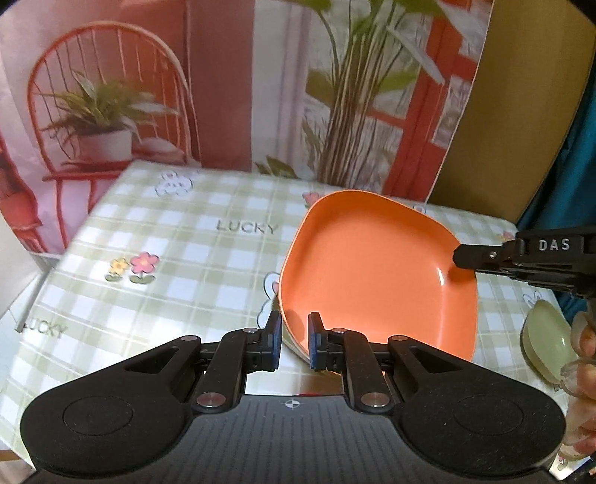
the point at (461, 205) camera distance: 552 mm.
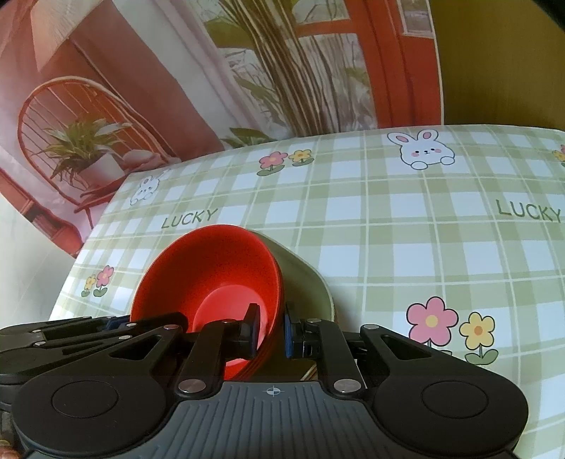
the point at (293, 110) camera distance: 387 mm.
